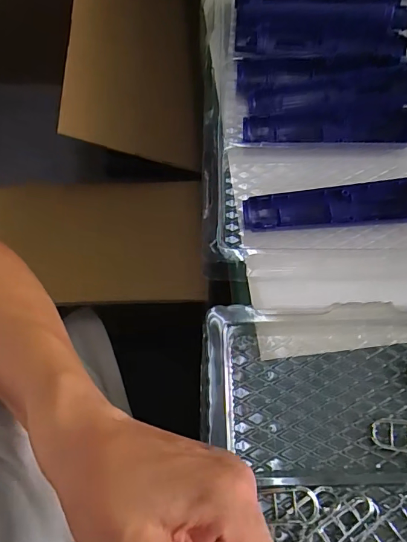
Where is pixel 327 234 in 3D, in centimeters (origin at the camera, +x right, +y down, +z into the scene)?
(10.4, -3.0, 36.0)

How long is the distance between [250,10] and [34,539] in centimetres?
47.4

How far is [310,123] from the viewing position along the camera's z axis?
393 mm

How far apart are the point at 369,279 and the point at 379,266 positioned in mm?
13

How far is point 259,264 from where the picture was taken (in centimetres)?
34.1

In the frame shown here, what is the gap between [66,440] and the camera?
210 mm

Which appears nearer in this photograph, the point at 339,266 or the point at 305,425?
the point at 305,425

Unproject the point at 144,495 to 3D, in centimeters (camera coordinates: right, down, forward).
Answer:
(-2.6, 9.7, 18.3)

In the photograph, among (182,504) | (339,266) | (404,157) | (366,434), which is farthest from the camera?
(404,157)

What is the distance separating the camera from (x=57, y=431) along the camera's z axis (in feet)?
0.71

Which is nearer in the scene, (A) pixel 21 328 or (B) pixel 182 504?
(B) pixel 182 504

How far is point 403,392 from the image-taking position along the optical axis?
12.00 inches

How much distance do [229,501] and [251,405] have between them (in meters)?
0.12

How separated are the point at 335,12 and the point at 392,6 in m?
0.06

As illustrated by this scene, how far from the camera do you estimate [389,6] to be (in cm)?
43.2

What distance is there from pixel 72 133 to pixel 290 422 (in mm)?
791

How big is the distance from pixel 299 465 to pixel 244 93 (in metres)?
0.33

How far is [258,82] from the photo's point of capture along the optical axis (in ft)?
1.35

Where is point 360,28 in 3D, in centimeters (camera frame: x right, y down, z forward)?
(15.4, -23.7, 43.0)

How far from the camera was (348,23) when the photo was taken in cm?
43.1

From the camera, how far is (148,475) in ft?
0.62

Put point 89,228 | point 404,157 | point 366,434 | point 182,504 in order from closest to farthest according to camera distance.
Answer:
point 182,504 → point 366,434 → point 404,157 → point 89,228
